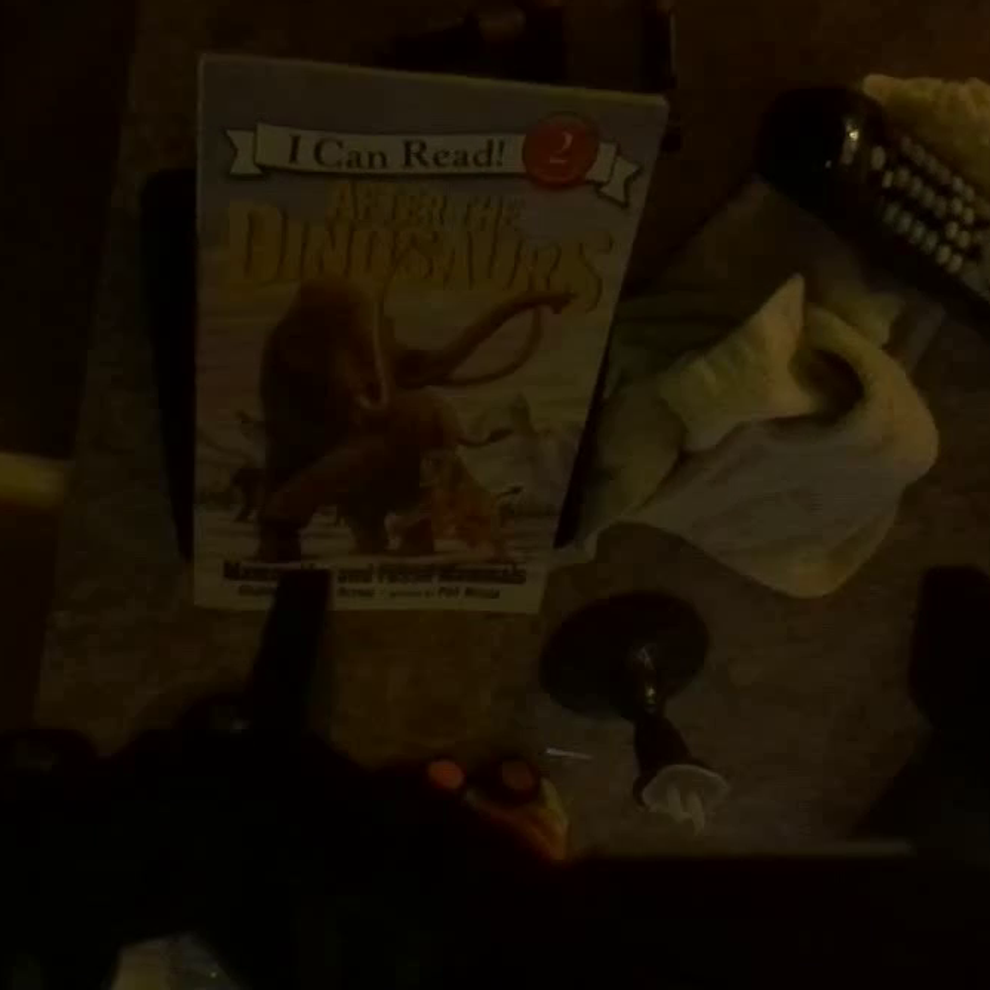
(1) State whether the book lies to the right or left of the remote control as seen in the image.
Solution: left
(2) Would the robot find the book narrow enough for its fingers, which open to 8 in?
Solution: yes
